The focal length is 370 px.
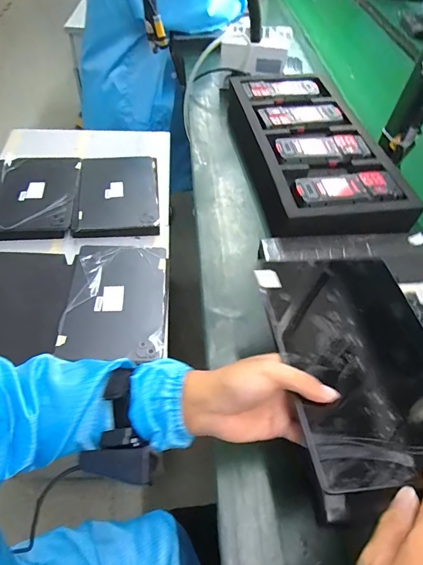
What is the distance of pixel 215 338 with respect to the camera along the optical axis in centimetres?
52.4

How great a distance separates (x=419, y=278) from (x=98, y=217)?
58.6 cm

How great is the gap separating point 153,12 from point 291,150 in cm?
43.7

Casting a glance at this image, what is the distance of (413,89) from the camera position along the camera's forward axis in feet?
2.07

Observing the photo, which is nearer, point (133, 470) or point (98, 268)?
point (133, 470)

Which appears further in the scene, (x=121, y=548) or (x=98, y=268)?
(x=98, y=268)

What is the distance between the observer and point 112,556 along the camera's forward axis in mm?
475

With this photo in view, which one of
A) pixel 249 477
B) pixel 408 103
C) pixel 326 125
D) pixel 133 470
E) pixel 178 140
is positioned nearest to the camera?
pixel 133 470

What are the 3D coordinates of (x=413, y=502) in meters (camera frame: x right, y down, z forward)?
(0.148, 0.164, 0.273)

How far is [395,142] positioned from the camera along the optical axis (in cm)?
67.7

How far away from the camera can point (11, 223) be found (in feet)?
2.34

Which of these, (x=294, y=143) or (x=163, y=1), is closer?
(x=294, y=143)

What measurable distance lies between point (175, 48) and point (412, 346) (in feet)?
3.49

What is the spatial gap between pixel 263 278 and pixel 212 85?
0.70 m

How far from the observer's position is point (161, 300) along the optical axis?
62.6cm

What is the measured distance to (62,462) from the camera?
0.95 m

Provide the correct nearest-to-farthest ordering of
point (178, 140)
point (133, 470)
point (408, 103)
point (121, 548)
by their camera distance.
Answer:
point (133, 470)
point (121, 548)
point (408, 103)
point (178, 140)

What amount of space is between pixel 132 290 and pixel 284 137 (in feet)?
1.29

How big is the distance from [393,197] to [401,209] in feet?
0.09

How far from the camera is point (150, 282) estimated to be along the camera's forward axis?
2.139 feet

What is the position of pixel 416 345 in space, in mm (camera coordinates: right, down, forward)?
(210, 67, 393)

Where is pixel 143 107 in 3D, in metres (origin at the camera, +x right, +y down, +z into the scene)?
(-0.221, -0.542, 1.188)

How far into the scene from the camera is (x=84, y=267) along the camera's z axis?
0.67 meters
